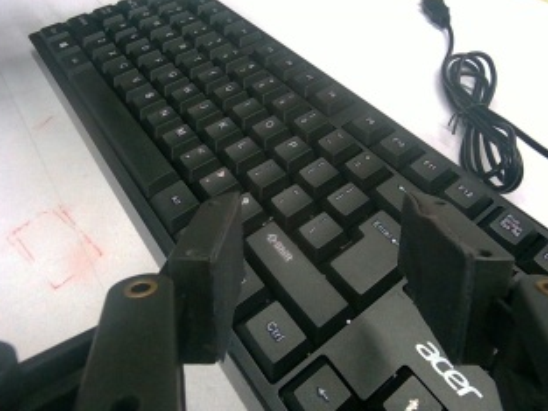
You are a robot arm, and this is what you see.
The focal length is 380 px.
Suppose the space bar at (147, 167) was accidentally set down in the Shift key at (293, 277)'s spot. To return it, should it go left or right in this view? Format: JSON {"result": "left"}
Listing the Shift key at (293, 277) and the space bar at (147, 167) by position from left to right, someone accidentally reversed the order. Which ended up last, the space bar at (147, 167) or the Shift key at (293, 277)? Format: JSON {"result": "the space bar"}
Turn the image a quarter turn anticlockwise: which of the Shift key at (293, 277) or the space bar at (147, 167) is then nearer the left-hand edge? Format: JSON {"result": "the space bar"}
